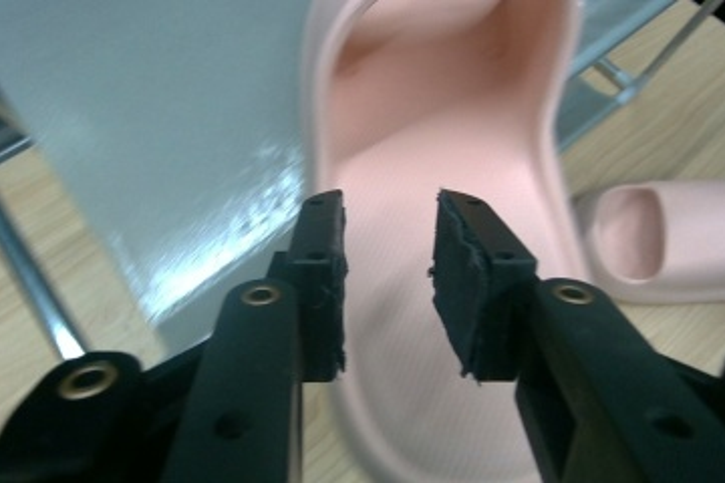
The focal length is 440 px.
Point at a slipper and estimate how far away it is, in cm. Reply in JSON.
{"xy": [685, 242], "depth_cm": 32.1}
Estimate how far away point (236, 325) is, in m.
0.067
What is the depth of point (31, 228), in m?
0.371
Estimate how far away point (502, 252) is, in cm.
8.3
